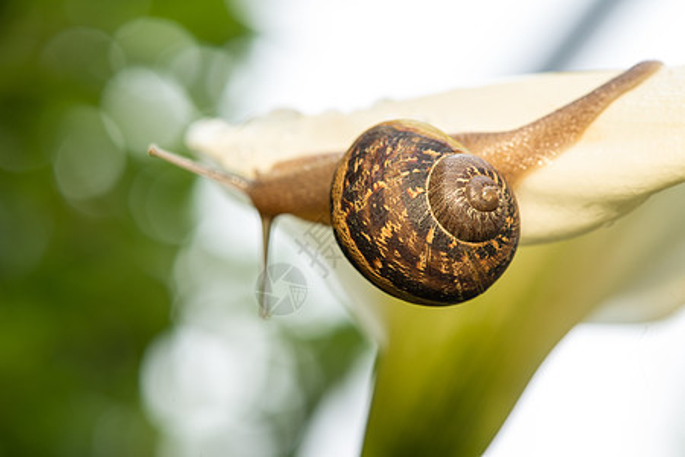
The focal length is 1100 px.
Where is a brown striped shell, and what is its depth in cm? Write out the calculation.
Position in the image: (422, 215)
Endpoints: (346, 153), (498, 276)
Apparent span = √((498 − 346)² + (276 − 153)²) = 196 px
True span ≈ 2.9 cm
Distance from the camera = focal length × true span / apparent span = 1100 × 2.9 / 196 = 16.3 cm
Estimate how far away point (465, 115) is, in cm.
17.2
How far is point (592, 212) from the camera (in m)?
0.169
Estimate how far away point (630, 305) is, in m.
0.178
